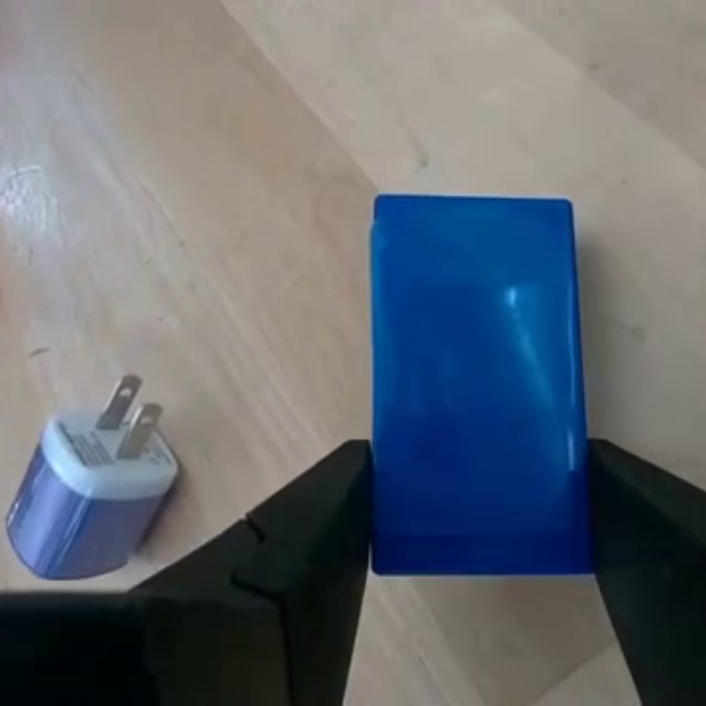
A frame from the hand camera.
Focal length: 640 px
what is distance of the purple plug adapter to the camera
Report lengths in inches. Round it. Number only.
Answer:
6
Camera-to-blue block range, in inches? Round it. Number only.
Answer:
4
